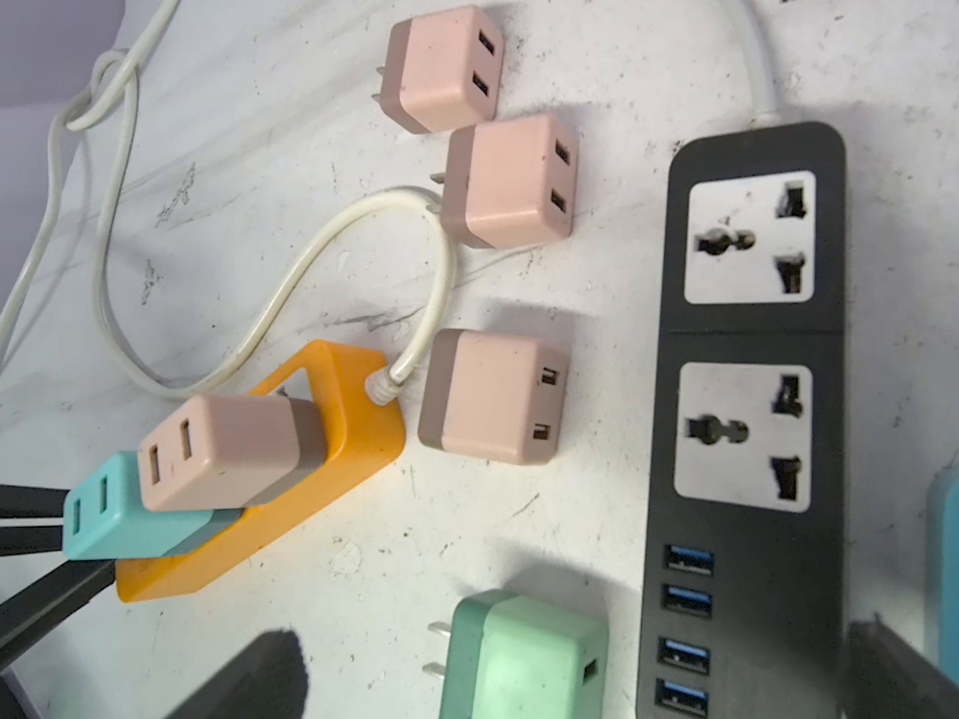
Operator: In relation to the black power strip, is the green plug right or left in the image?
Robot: left
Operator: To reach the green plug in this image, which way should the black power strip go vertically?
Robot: down
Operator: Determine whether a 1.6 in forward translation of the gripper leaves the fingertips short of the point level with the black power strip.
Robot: yes
